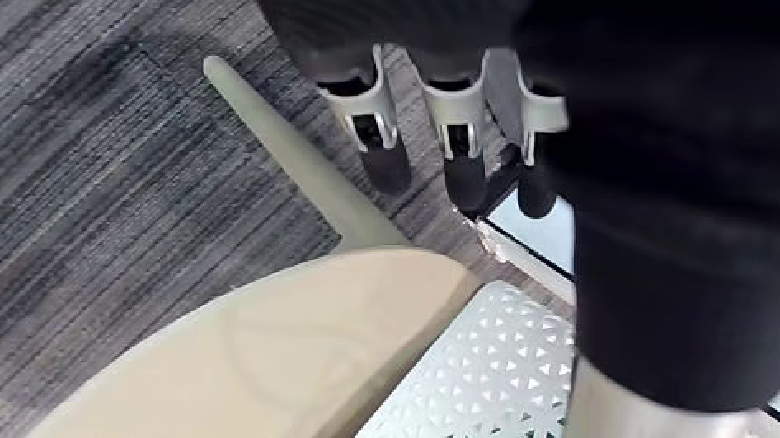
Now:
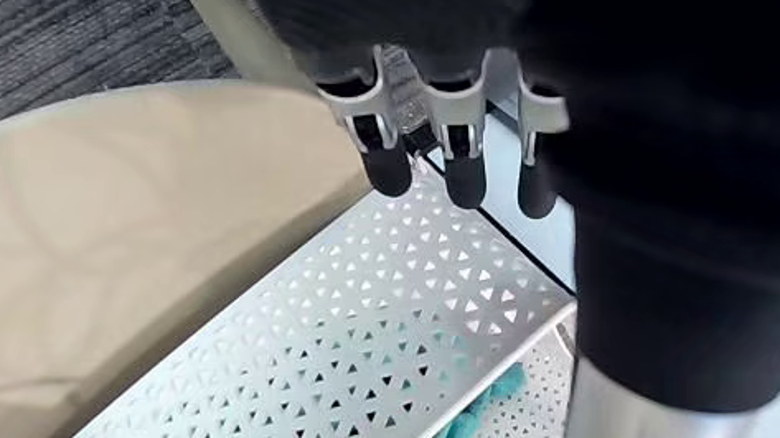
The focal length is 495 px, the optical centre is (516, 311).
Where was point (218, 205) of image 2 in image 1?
[340, 364]
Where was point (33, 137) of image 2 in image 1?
[192, 354]
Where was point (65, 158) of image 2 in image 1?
[218, 364]
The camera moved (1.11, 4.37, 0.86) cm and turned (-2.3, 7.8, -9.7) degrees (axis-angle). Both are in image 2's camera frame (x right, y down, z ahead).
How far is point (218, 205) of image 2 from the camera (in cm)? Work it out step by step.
Match in image 1: (340, 364)
Lens distortion: small
With the camera's turn undone = (340, 364) rotated by (2.3, -7.8, 9.7) degrees = (255, 309)
Parallax in y = 309 - 205 = 104 px
Pixels from centre = 309 - 311 = -2 px
Depth = (focal length * move down - pixels from centre * move ahead) / parallax = (495 * 4.37 - (-2) * 0.86) / 104 = (2163.15 - (-1.72)) / 104 = 2164.87 / 104 = 20.8 cm
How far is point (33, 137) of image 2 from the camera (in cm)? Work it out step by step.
Match in image 1: (192, 354)
Lens distortion: small
With the camera's turn undone = (192, 354) rotated by (2.3, -7.8, 9.7) degrees = (85, 270)
Parallax in y = 270 - 137 = 133 px
Pixels from centre = 270 - 311 = -41 px
Depth = (focal length * move down - pixels from centre * move ahead) / parallax = (495 * 4.37 - (-41) * 0.86) / 133 = (2163.15 - (-35.26)) / 133 = 2198.41 / 133 = 16.5 cm
